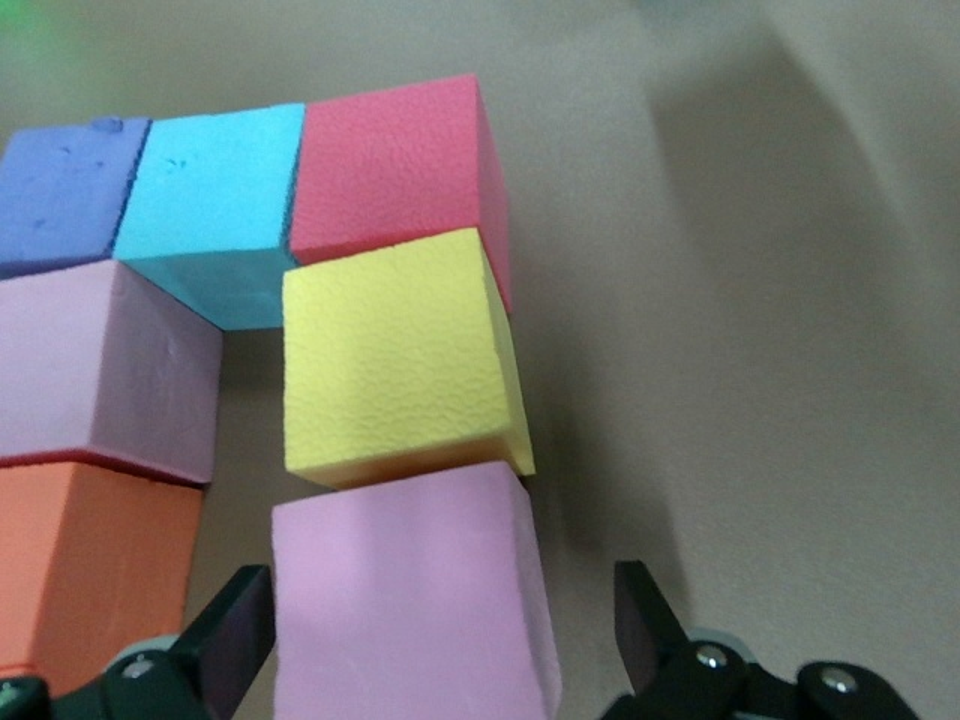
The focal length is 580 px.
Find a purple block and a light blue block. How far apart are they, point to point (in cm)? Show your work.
Purple block: at (108, 366), depth ~ 17.8 cm
Light blue block: at (204, 225), depth ~ 18.7 cm
Gap in the image plane ~ 5.2 cm
Depth gap = 18.7 - 17.8 = 0.9 cm
Straight-line distance = sqrt(gap in the image plane**2 + depth gap**2) = sqrt(5.2**2 + 0.9**2) = 5.3 cm
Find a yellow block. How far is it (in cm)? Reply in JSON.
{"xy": [401, 389], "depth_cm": 14.9}
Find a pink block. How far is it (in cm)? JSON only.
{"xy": [398, 164], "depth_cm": 18.1}
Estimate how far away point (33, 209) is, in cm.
20.4
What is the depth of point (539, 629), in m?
0.14
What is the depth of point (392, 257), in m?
0.17
